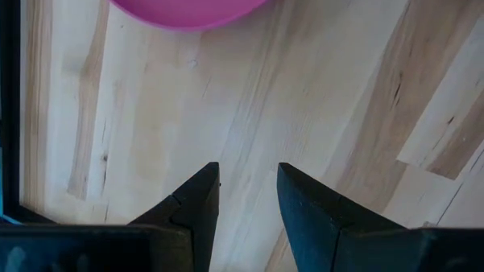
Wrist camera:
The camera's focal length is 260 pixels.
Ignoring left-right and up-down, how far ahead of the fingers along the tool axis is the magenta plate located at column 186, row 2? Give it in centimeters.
Around 12.4 centimeters to go.
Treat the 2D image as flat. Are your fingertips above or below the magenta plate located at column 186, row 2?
The fingertips appear below the magenta plate located at column 186, row 2 in the 2D image.
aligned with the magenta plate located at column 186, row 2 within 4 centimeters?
no
